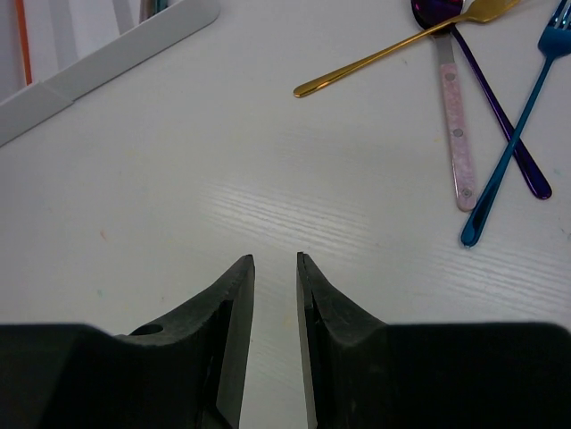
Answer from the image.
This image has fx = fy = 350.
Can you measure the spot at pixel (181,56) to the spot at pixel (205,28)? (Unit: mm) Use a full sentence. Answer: The 3D distance between the spot at pixel (181,56) and the spot at pixel (205,28) comes to 39 millimetres.
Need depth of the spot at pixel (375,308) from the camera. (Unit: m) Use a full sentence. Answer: Measured from the camera, the spot at pixel (375,308) is 0.257 metres away.
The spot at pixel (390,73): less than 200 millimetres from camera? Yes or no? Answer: no
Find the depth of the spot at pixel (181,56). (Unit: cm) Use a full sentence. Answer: The range from the camera to the spot at pixel (181,56) is 37.0 centimetres.
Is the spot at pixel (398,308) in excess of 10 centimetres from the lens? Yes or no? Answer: yes
